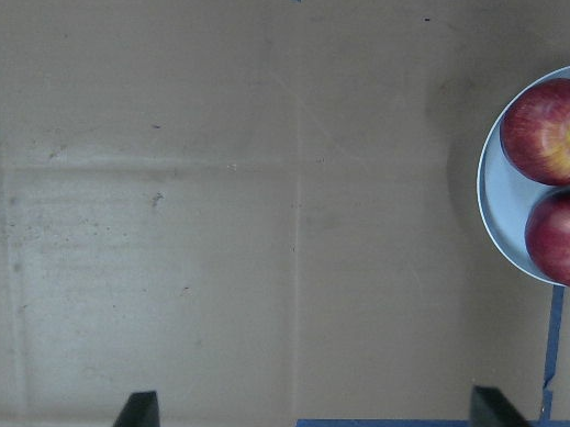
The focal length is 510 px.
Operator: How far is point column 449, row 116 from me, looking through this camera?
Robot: ~17.0 inches
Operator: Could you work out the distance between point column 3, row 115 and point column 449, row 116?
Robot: ~14.7 inches
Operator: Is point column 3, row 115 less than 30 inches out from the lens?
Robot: yes
